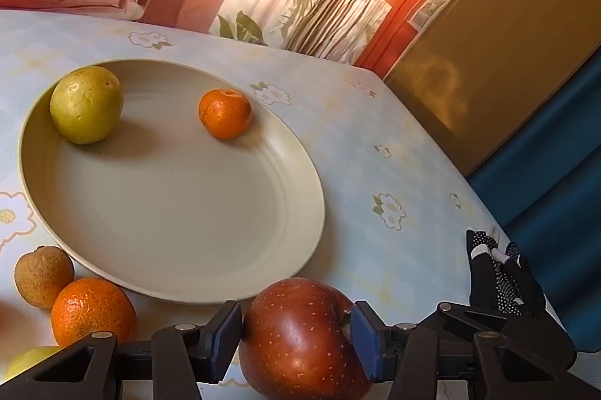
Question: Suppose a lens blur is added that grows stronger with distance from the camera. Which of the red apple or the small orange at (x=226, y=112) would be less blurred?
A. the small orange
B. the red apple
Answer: B

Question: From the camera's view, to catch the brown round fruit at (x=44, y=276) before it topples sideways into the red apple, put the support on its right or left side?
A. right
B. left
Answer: A

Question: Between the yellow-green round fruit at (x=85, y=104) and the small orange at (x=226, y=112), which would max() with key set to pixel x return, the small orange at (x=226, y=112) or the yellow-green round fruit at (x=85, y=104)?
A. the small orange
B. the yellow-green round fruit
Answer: A

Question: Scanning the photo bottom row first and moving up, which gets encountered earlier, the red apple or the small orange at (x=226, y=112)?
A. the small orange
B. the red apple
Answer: B

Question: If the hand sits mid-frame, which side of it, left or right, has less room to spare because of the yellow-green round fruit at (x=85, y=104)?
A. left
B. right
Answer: A

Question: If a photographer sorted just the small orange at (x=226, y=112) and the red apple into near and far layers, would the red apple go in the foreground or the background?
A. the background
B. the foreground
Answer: B

